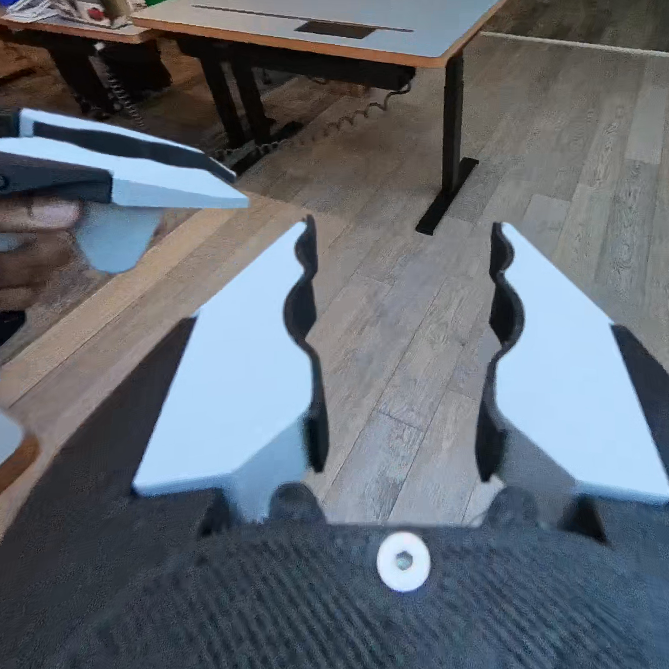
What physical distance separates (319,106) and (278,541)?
2.864 meters

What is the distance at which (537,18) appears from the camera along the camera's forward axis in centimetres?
308.2

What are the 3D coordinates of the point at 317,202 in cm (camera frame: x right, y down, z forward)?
(-6.0, -63.5, 194.7)

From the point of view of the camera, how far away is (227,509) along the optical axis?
2.80 inches

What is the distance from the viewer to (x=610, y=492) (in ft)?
0.197

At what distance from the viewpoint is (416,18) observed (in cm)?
122.9

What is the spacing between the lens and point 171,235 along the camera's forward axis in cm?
195.2

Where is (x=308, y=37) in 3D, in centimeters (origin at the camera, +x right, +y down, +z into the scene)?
(-7.5, -92.1, 121.6)

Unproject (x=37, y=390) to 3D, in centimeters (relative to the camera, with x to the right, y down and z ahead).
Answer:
(-88.6, 13.2, 157.5)

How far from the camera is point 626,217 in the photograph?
5.189 feet

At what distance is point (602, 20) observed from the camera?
2.906 m

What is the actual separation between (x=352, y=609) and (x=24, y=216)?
0.706 feet

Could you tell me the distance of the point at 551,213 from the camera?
1.667m

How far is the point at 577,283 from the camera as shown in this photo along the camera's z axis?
143.8cm
